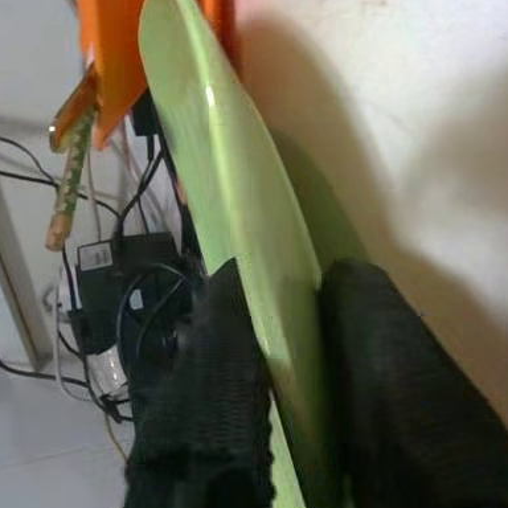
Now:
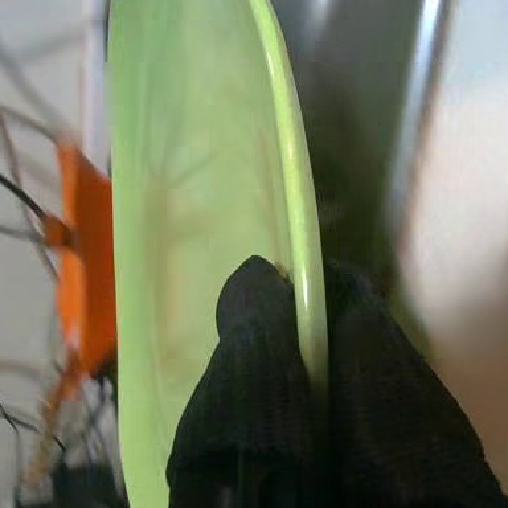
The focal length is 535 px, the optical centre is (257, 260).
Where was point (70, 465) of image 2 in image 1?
[127, 232]
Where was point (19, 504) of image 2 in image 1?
[78, 269]
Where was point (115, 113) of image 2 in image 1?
out of view
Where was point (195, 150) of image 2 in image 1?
out of view
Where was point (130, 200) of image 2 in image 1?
out of view
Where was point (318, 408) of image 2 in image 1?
on the gripper
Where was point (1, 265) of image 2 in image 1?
out of view
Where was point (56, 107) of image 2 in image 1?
out of view
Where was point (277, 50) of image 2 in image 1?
moved
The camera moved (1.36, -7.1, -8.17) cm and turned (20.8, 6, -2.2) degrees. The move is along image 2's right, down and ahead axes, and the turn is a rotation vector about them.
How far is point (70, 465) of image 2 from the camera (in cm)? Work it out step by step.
Same point in image 1: (127, 232)
Lens distortion: small
Corrected for the turn = (127, 232) rotated by (-20.8, -6, 2.2) degrees = (55, 428)
Disparity in y = 428 - 465 = -37 px
Pixels from centre = 428 - 260 = 168 px
Depth = (focal length * move down - pixels from centre * move ahead) / disparity = (535 * (-7.1) - 168 * (-8.17)) / (-37) = (-3798.5 - (-1372.56)) / (-37) = -2425.94 / (-37) = 65.6 cm
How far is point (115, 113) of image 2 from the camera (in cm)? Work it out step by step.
Same point in image 1: out of view, so can't triangulate
Estimated depth ≈ 22.8 cm
